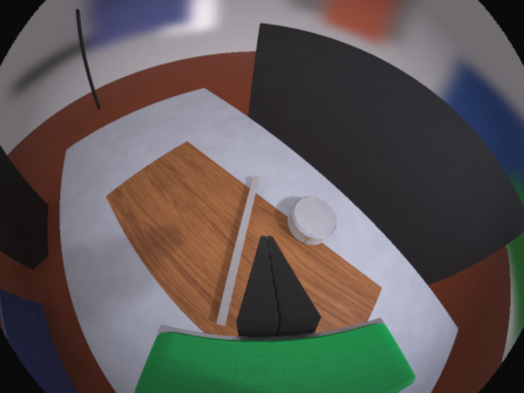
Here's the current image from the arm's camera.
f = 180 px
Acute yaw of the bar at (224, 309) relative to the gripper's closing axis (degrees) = 80 degrees
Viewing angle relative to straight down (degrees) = 36 degrees
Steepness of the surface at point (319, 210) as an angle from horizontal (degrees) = 0 degrees
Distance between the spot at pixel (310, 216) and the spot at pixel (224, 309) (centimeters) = 19.8 centimetres
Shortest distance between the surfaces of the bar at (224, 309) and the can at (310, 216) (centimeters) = 6.6 centimetres
